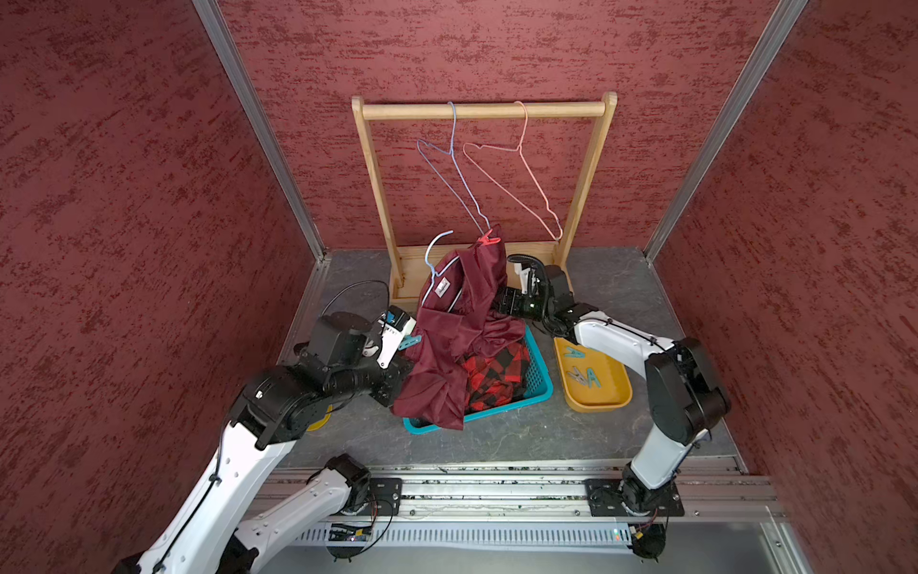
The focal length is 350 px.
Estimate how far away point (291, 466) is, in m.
0.799
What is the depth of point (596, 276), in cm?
117.0
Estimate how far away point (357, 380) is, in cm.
49.5
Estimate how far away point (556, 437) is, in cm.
84.5
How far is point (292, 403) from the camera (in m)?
0.386
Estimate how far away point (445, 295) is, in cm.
63.5
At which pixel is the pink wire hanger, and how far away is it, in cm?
(558, 239), 78.5 cm
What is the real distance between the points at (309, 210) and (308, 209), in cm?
0.7
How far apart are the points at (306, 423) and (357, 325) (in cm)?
12.9
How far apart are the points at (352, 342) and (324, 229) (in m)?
0.865
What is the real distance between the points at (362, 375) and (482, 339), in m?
0.397
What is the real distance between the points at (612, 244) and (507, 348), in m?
0.656
